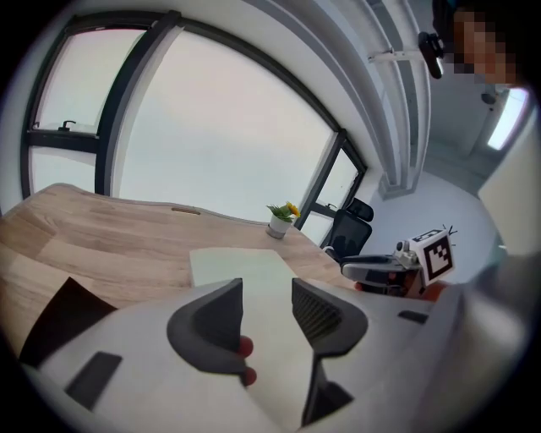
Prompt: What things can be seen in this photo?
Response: Table, windows, potted plant, chair, gripper, ceiling pipes, light

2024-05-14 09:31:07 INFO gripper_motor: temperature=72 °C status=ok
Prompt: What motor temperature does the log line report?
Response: The log line reports a gripper motor temperature of 72 °C.

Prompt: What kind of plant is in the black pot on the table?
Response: The pot is white; it holds yellow flowers.

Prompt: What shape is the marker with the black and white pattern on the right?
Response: Square

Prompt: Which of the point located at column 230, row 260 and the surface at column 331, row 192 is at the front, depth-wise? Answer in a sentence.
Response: Of the surface at column 331, row 192 and the point located at column 230, row 260, the one nearer the lens is the point located at column 230, row 260.

